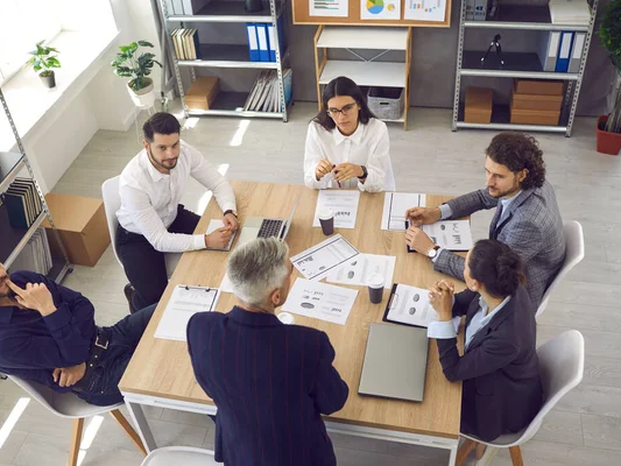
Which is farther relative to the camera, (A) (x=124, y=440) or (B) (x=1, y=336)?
(A) (x=124, y=440)

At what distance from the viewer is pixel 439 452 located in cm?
284

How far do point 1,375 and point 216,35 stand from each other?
3.06 metres

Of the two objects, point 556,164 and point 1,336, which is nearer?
point 1,336

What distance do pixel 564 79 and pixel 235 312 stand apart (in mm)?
3655

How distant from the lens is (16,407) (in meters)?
3.19

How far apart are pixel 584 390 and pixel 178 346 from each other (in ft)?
6.43

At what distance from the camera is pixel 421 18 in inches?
173

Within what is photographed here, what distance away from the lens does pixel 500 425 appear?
232 cm

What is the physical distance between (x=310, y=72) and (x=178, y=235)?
2.68 metres

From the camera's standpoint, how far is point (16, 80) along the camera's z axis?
436 centimetres

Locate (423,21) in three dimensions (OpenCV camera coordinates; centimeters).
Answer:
(78, -145, 439)

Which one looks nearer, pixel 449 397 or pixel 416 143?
pixel 449 397

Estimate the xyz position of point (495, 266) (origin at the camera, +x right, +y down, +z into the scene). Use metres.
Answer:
(0.60, 0.11, 2.07)

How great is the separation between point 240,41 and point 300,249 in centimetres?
287

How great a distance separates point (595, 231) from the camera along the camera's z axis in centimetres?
390

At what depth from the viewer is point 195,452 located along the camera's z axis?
2.32 metres

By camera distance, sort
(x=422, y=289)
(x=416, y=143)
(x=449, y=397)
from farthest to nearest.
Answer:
(x=416, y=143)
(x=422, y=289)
(x=449, y=397)

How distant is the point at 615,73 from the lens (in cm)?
466

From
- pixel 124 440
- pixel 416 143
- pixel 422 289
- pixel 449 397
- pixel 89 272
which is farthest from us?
pixel 416 143

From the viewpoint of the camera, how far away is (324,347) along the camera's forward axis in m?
1.94

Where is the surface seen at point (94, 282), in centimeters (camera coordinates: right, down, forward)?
(-130, 30, 381)

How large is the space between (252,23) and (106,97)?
51.1 inches
